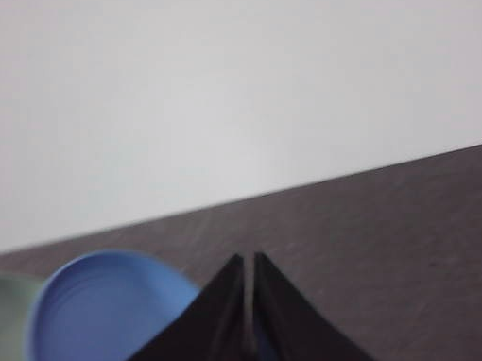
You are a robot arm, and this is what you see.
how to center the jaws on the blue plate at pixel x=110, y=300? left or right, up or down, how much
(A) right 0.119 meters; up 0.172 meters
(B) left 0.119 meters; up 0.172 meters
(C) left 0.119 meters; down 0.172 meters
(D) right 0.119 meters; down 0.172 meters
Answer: C
